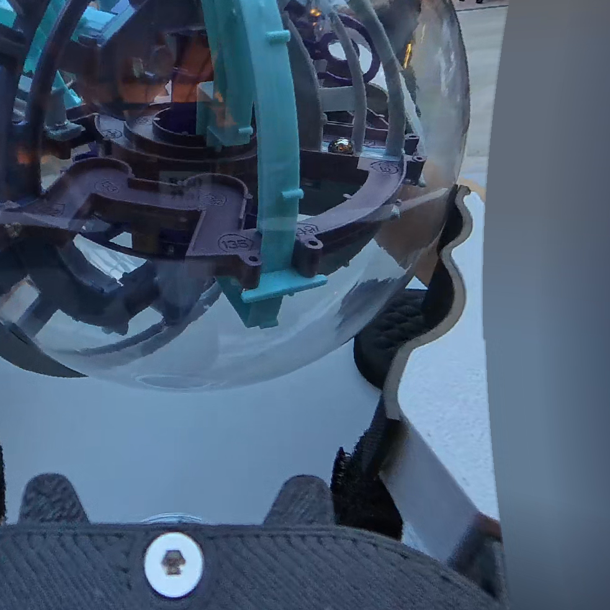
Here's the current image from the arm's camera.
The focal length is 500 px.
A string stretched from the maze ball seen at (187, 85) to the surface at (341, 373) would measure 387 mm.
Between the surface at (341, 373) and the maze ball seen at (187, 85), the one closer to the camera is the maze ball seen at (187, 85).
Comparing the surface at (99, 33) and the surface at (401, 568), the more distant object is the surface at (99, 33).
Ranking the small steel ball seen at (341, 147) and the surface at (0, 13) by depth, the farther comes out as the small steel ball seen at (341, 147).
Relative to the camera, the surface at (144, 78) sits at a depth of 91 mm.
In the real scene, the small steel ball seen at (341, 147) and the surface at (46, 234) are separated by 66 mm, point to point.
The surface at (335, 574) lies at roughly 57 mm from the camera.
